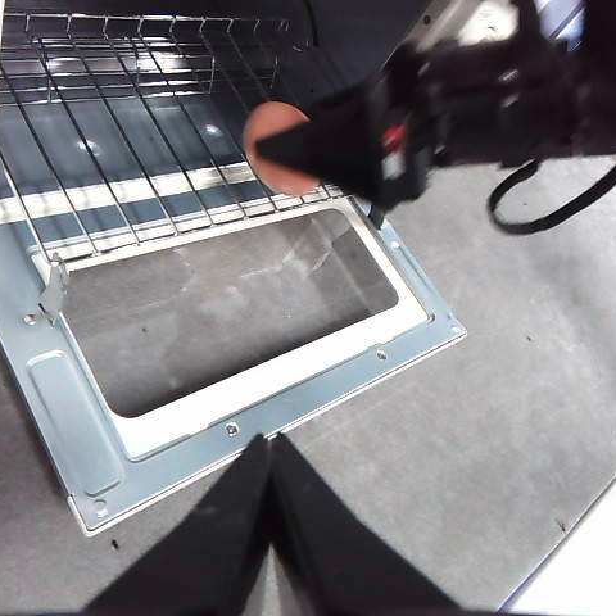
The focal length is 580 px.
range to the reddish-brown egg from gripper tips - 24.7 cm
